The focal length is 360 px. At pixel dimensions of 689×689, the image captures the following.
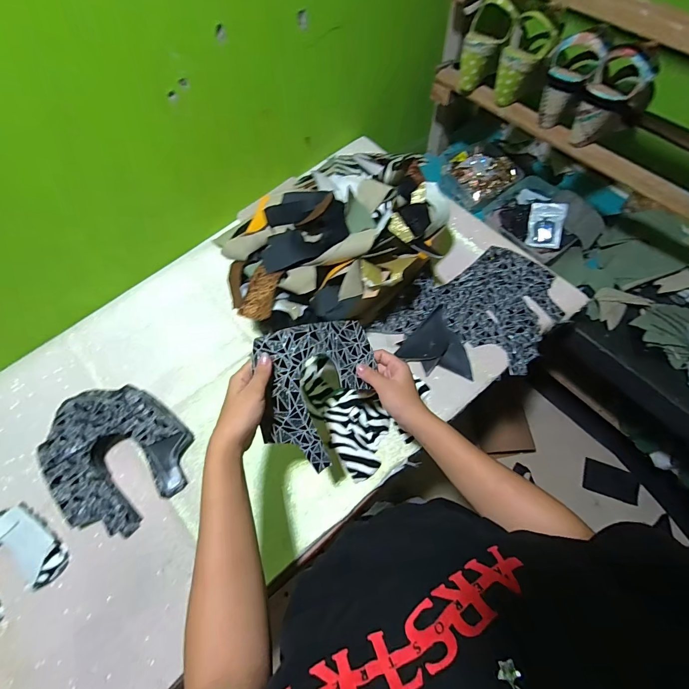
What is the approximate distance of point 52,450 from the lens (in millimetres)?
525

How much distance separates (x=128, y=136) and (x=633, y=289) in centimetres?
103.4

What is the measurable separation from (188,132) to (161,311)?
0.331 m

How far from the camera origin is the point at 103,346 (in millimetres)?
688

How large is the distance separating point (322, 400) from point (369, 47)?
71.2 cm

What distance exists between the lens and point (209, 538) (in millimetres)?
339

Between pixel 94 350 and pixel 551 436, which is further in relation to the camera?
pixel 551 436

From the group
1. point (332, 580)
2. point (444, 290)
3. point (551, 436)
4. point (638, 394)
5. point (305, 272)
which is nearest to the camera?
point (332, 580)

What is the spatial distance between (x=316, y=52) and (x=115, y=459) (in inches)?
30.65

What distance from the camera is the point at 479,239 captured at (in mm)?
720

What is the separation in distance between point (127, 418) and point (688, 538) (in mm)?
1598

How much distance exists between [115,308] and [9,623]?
0.515m

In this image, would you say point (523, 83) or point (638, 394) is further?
point (638, 394)

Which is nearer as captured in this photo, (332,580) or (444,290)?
(332,580)

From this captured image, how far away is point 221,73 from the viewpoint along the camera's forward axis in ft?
1.853

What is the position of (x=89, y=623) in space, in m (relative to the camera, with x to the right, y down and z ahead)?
(-0.360, 0.393, 0.503)

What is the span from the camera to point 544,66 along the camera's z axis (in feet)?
2.125

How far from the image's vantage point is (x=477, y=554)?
220mm

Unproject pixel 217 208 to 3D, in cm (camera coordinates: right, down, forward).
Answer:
(-26.0, -28.0, 73.5)

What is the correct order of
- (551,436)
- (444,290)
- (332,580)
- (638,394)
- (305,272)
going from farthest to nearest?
(551,436)
(638,394)
(444,290)
(305,272)
(332,580)

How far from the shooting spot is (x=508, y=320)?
64.6 cm

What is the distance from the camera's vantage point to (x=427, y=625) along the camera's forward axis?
0.198 metres

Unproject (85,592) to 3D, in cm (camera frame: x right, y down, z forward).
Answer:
(-37.7, 36.1, 52.0)
